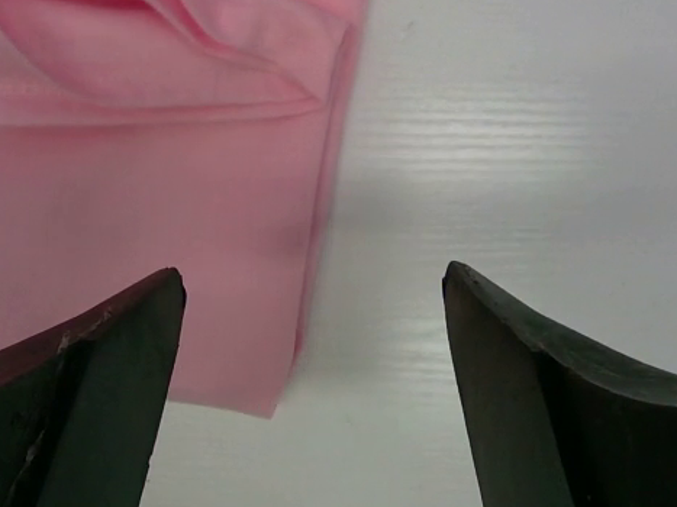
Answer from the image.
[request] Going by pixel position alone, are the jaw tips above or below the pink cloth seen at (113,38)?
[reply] below
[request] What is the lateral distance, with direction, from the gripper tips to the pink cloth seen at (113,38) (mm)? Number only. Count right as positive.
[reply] -67
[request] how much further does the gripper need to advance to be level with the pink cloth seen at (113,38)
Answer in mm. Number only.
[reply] 82
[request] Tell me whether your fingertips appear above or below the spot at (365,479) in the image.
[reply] above
